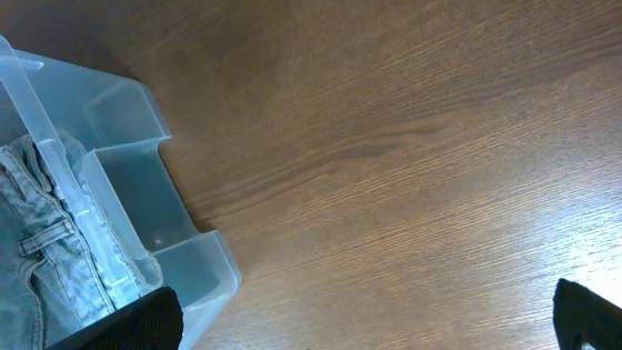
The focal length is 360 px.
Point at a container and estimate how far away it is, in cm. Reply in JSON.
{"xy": [70, 98], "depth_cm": 32.5}
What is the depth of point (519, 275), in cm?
31.6
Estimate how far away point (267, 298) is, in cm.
37.1
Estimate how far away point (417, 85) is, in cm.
30.8
